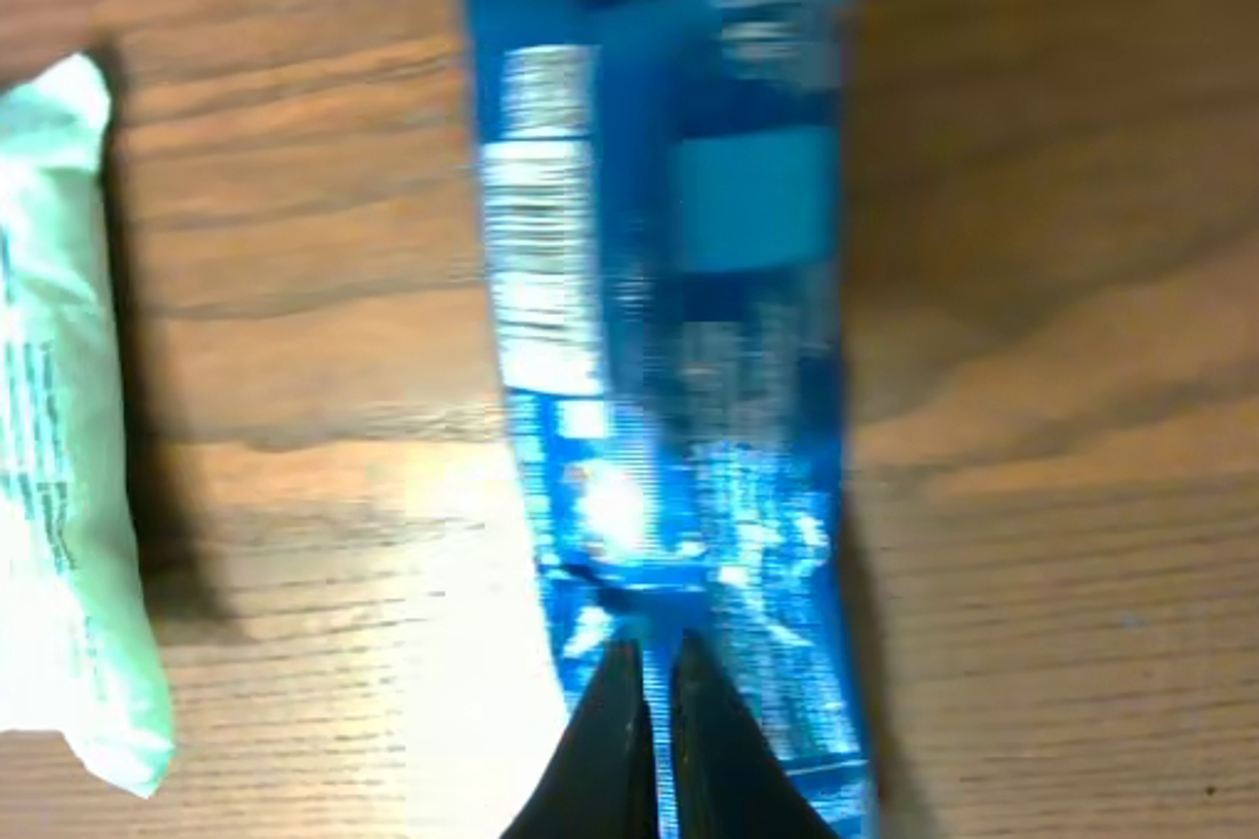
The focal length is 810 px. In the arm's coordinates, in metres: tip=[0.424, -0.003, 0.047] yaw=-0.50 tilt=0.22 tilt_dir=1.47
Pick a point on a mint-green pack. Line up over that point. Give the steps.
Mint-green pack: pixel (3, 642)
Where the gripper would land: (660, 547)
Gap right in the picture ≈ -0.113 m
Gap up in the picture ≈ -0.015 m
Picture right, in the arm's axes = (cos(yaw), sin(yaw)) = (cos(-0.50), sin(-0.50)) = (0.878, -0.479)
Picture up, in the arm's axes = (-sin(yaw), cos(yaw)) = (0.479, 0.878)
Move = gap right × picture right + gap up × picture up = -0.113 × (0.878, -0.479) + (-0.015) × (0.479, 0.878) = (-0.106, 0.041) m
New position = tip + move = (0.424, -0.003) + (-0.106, 0.041) = (0.318, 0.038) m
Distance to move = √((-0.106)² + 0.041²) = 0.114 m
Lined up already (within 0.02 m)? 0.114 ≥ 0.02, so no
